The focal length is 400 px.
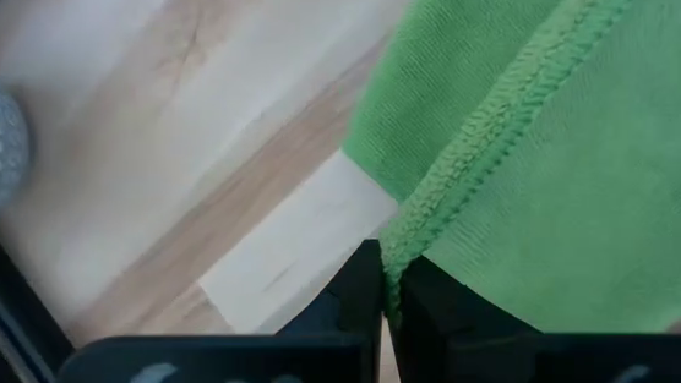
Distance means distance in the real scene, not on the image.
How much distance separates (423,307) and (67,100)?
0.269 m

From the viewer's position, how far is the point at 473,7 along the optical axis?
17.4cm

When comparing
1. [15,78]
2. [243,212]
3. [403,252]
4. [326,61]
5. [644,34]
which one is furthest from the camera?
[15,78]

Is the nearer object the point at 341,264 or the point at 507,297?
the point at 507,297

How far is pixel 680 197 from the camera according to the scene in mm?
159

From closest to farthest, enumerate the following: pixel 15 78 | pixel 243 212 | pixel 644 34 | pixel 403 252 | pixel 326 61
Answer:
pixel 403 252, pixel 644 34, pixel 326 61, pixel 243 212, pixel 15 78

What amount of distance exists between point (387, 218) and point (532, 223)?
0.066m

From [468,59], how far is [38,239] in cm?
28.8

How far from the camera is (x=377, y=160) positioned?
0.194 metres

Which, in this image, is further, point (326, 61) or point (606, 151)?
point (326, 61)

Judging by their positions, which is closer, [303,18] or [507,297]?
[507,297]

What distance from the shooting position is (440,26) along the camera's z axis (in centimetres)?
17.7

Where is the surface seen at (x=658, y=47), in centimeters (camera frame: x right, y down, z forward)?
(12.7, -5.8, 15.5)

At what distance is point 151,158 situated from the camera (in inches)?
9.25

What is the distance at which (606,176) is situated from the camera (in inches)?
6.49

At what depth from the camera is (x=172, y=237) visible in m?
0.236

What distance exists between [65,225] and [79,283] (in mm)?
39

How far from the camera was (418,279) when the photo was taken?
0.079 metres

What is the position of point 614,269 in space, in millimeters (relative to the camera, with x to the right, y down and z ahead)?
(118, 34, 168)

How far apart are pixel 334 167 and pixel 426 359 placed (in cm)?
14.5

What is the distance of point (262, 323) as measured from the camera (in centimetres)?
22.6

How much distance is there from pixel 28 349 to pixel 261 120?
20.8 cm

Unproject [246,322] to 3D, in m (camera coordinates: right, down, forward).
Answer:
(-0.054, 0.075, 0.228)
